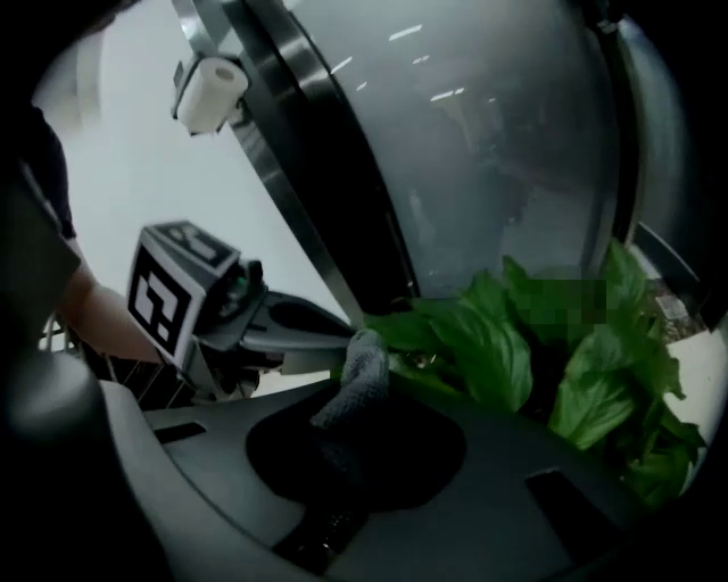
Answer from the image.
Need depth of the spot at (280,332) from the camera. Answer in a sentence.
Its depth is about 4.2in.
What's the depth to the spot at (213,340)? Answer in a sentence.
That's 3.4in.
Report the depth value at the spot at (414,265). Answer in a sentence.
It's about 23.4in away.
